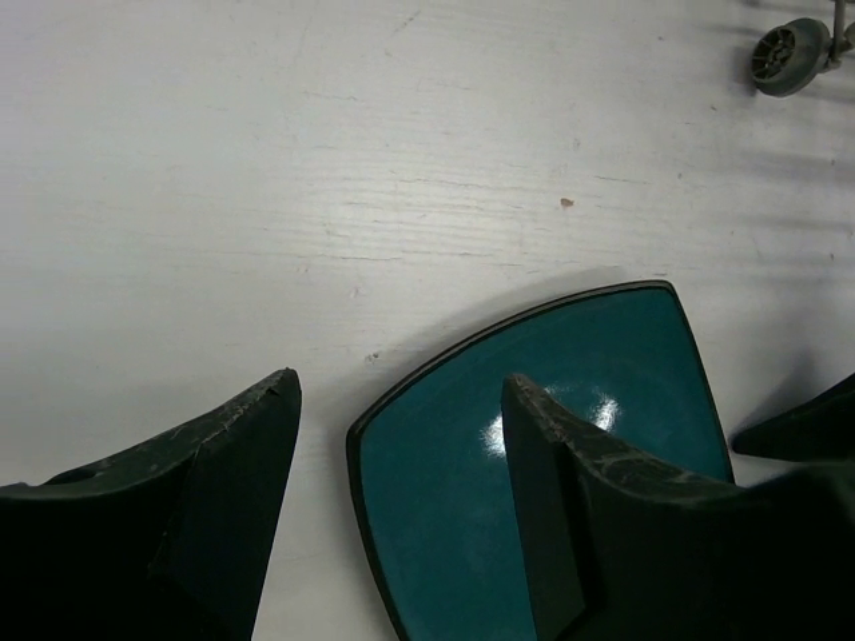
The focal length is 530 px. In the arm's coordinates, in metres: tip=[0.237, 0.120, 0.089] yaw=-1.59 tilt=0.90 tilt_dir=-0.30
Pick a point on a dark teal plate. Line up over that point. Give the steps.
Dark teal plate: pixel (612, 350)
Going straight down, the gripper lands at: (344, 357)
Error right in the image ≈ 0.121 m
Error up in the image ≈ 0.001 m
Image right, in the arm's axes = (cos(yaw), sin(yaw)) = (cos(-1.59), sin(-1.59)) = (-0.019, -1.000)
Image up, in the arm's axes = (-sin(yaw), cos(yaw)) = (1.000, -0.019)
Move = error right × image right + error up × image up = 0.121 × (-0.019, -1.000) + 0.001 × (1.000, -0.019) = (-0.001, -0.121) m
New position = tip + move = (0.237, 0.120) + (-0.001, -0.121) = (0.236, -0.001) m
Distance to move = √((-0.001)² + (-0.121)²) = 0.121 m
Lined up before the move (within 0.02 m)? 0.121 ≥ 0.02, so no
